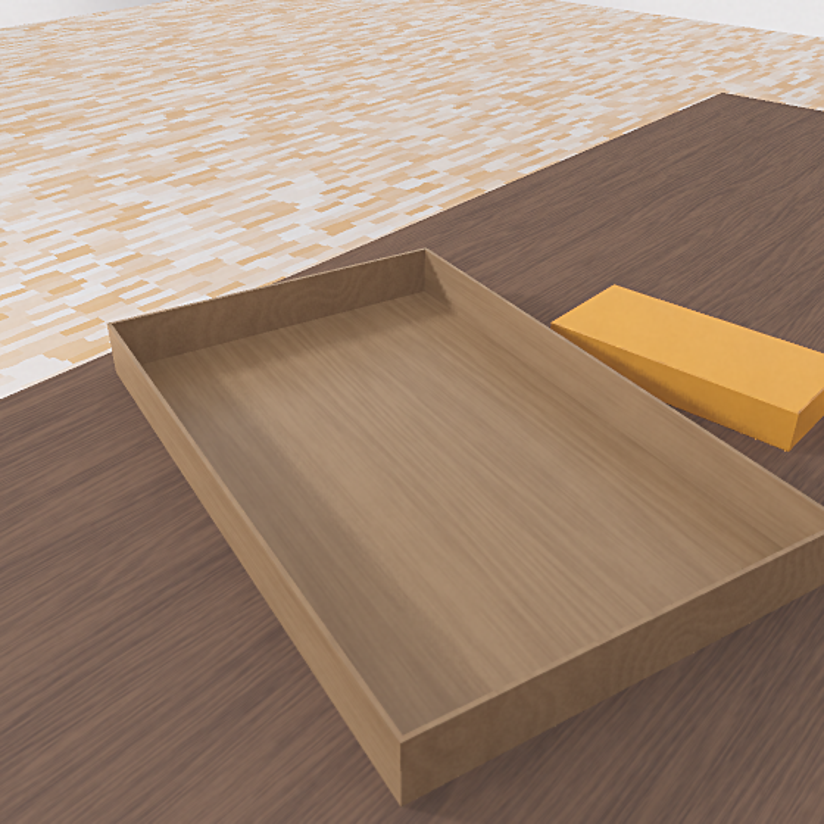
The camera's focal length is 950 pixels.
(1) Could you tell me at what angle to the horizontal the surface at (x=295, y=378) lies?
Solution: About 0 degrees.
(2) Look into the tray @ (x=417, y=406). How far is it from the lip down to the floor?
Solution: About 0.031 meters.
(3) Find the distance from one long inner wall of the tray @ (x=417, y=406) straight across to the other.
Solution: About 0.214 meters.
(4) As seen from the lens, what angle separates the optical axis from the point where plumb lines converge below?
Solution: About 57 degrees.
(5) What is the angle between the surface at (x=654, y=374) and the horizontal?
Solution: About 90 degrees.
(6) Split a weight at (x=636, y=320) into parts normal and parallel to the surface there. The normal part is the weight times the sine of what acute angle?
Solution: About 90 degrees.
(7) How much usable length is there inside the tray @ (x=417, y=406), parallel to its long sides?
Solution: About 0.337 meters.
